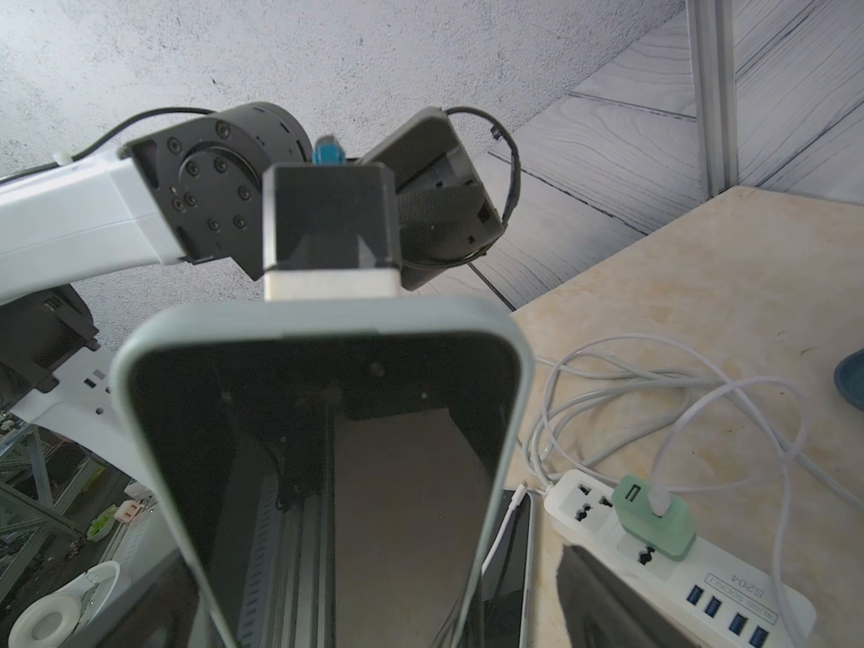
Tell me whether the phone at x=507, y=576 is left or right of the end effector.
From what I can see, right.

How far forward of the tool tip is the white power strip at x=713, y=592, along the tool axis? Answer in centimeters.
The white power strip at x=713, y=592 is 7.9 cm ahead.

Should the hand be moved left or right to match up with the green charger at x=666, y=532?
I'm going with right.

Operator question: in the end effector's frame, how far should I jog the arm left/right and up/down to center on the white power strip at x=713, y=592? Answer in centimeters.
It's 21.0 cm right and 14.9 cm down in the gripper's frame.

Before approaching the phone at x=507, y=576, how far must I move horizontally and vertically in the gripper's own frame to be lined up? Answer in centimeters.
The alignment correction needed for the phone at x=507, y=576 in the gripper's frame is 10.9 cm right and 22.5 cm down.

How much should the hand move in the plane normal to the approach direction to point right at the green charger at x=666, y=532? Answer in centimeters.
To center the green charger at x=666, y=532 on the tool axis, the gripper moves 18.2 cm right and 11.8 cm down.

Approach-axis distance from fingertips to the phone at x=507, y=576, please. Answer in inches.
About 5.4 in.

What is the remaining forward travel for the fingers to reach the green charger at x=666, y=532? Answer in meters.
I'd say 0.096 m.

